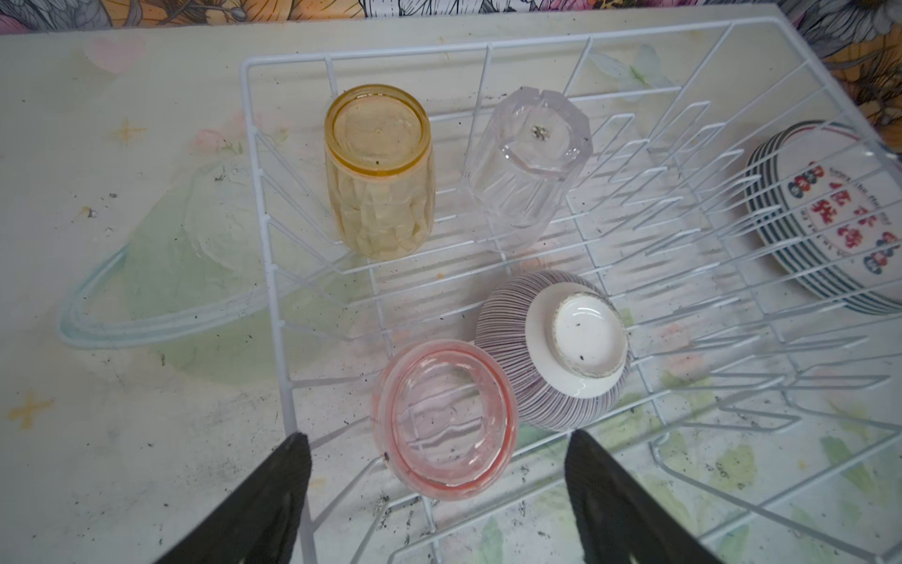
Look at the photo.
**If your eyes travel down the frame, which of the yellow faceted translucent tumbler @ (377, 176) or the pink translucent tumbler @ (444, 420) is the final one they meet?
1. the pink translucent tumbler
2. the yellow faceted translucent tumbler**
1

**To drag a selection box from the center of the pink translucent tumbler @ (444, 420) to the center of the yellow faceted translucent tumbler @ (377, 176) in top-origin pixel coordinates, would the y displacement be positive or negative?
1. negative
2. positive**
1

